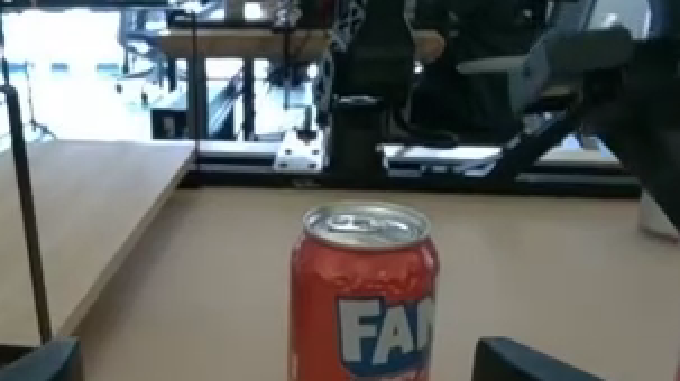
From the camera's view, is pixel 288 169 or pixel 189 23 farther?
pixel 189 23

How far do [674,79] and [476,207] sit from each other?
1.300ft

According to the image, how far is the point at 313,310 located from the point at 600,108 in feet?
0.51

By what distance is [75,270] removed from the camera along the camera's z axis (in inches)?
17.07

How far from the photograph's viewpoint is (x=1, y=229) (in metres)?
0.49

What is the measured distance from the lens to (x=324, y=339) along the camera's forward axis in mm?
313

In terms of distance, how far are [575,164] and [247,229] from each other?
359mm

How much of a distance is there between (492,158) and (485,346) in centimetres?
70.8

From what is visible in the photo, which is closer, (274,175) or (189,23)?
(274,175)

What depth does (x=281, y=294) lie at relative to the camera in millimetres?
520

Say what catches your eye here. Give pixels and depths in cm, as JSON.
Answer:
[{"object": "orange can", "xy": [362, 339], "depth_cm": 30.9}]

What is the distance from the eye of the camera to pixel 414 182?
75.1 centimetres

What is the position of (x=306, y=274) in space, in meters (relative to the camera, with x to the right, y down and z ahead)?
(-0.015, 0.036, 0.313)

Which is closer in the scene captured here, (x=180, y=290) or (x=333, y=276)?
(x=333, y=276)

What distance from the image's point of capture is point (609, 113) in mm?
341

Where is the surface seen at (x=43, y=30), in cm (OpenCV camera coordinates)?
(-156.5, -85.6, 370.1)

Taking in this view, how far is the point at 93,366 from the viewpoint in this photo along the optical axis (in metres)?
0.42

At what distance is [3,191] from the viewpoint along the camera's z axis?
570mm
